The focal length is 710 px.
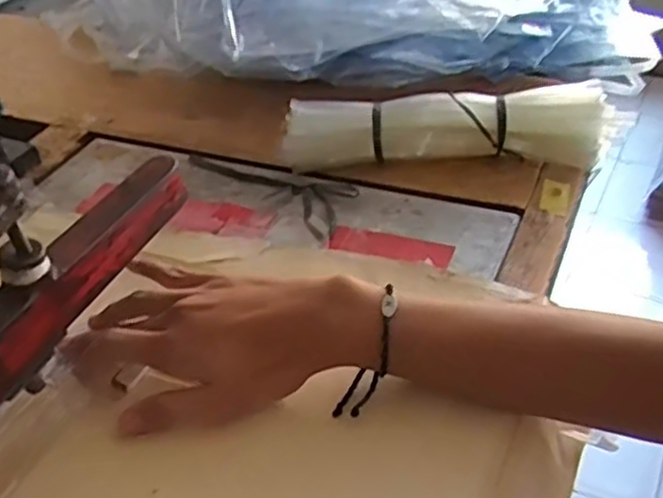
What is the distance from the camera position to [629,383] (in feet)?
1.29

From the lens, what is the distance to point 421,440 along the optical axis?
0.38m

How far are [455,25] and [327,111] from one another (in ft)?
0.52

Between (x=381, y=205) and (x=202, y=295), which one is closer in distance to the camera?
(x=202, y=295)

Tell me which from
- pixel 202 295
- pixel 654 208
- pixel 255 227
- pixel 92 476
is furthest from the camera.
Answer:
pixel 654 208

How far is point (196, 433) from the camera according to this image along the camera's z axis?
0.39 m

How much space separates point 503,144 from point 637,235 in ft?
5.50

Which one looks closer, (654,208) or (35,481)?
(35,481)

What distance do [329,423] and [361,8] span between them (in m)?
0.41

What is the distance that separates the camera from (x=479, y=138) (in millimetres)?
577

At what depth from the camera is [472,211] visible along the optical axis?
54.3 cm

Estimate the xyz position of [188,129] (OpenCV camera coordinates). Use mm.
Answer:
(-138, -115, 699)

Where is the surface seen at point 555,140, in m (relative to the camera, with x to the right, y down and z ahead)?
(0.178, -0.085, 0.578)

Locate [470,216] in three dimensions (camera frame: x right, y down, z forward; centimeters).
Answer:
(10.4, -2.4, 54.0)

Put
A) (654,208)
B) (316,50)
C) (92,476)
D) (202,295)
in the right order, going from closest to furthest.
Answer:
(92,476) < (202,295) < (316,50) < (654,208)

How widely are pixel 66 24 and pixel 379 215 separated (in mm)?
564

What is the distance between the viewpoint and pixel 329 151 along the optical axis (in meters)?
0.59

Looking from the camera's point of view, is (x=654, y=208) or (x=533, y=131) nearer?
(x=533, y=131)

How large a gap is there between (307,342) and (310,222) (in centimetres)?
16.1

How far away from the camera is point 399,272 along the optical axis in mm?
483

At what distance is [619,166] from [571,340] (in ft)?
6.13

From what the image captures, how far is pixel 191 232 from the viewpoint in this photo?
0.54 m

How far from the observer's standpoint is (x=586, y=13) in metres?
0.74
